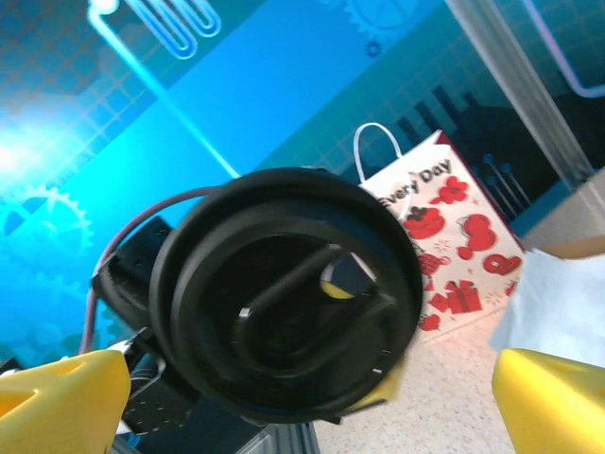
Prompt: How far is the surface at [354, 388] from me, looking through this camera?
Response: 125 mm.

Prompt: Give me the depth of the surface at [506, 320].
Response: 464 mm.

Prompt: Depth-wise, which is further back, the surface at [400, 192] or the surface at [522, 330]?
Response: The surface at [400, 192].

